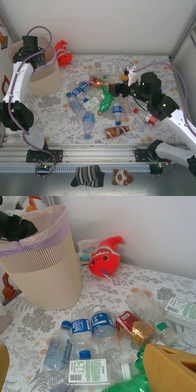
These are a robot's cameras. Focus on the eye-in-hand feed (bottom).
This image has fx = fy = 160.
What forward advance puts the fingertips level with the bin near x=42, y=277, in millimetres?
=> Around 376 millimetres forward.
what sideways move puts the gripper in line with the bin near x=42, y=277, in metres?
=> Estimate: 0.097 metres left.
